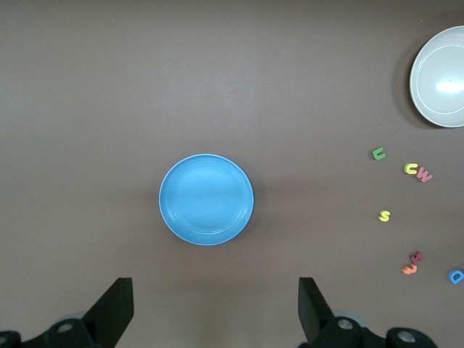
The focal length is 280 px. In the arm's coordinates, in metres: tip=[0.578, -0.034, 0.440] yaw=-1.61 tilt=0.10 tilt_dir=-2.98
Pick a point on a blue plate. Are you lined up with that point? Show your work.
Blue plate: pixel (206, 199)
Spot straight below the gripper: (224, 167)
Error right in the picture: about -0.041 m
Error up in the picture: about -0.070 m
Picture right, in the arm's axes = (cos(yaw), sin(yaw)) = (cos(-1.61), sin(-1.61)) = (-0.039, -0.999)
Picture up, in the arm's axes = (-sin(yaw), cos(yaw)) = (0.999, -0.039)
Move = error right * picture right + error up * picture up = -0.041 * (-0.039, -0.999) + (-0.070) * (0.999, -0.039) = (-0.068, 0.044) m
Target = tip + move = (0.578, -0.034) + (-0.068, 0.044) = (0.510, 0.010) m
Distance to move = sqrt((-0.068)^2 + 0.044^2) = 0.081 m
Lined up (within 0.02 m)? 0.081 >= 0.02, so no
